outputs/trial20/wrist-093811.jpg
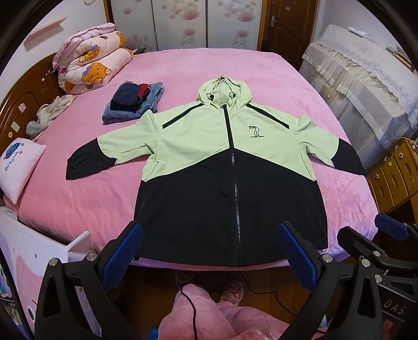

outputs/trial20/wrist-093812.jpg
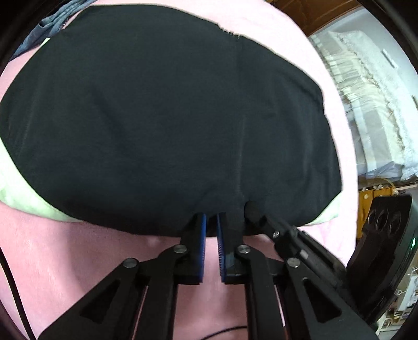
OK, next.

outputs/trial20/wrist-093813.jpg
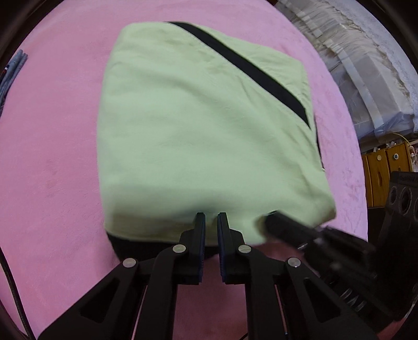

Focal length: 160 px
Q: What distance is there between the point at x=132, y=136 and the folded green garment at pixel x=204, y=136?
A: 2 inches
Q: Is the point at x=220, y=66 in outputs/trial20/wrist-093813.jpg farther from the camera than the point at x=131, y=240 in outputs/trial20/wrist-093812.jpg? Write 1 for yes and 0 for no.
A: 1
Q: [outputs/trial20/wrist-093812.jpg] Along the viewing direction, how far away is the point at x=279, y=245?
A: 5 inches
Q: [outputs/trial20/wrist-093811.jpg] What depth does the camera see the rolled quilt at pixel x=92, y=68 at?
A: 29 inches
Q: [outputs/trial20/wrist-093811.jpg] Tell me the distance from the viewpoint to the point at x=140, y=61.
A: 43 inches
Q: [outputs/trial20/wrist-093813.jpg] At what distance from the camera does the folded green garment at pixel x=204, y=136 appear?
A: 5 inches
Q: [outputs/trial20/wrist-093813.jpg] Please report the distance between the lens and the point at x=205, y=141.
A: 5 inches
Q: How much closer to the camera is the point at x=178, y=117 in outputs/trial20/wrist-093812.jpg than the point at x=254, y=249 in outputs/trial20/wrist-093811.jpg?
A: 9 inches
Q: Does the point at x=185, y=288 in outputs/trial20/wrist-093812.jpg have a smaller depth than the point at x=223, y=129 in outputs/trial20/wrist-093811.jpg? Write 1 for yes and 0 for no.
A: 1
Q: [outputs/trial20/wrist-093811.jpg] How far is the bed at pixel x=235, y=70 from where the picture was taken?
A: 34 inches
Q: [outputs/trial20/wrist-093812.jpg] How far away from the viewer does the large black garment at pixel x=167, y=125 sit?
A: 5 inches
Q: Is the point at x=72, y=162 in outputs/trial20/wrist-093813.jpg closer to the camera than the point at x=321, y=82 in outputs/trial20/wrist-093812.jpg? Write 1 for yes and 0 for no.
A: 1
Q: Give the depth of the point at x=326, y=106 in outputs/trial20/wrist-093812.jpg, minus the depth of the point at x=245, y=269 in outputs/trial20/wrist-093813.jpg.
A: 11 inches
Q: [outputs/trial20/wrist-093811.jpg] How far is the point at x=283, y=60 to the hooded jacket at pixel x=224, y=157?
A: 53 inches
